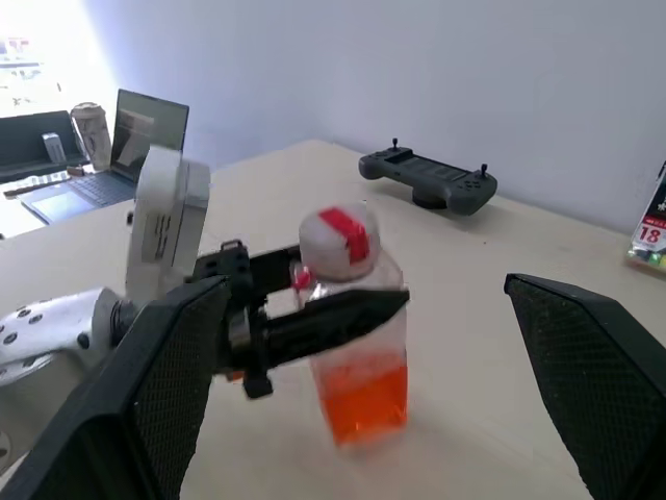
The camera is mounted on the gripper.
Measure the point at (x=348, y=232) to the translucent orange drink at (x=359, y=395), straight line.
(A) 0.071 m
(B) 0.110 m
(B) 0.110 m

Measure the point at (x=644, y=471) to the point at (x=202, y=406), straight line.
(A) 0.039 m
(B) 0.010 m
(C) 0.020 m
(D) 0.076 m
(D) 0.076 m

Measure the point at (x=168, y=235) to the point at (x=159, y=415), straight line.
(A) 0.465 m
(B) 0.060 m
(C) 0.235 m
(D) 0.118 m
(D) 0.118 m

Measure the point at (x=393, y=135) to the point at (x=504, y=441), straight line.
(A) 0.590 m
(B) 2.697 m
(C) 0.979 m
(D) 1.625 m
(A) 0.590 m

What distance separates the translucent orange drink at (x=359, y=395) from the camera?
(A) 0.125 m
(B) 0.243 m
(B) 0.243 m

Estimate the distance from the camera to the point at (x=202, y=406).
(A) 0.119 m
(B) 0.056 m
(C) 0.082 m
(C) 0.082 m

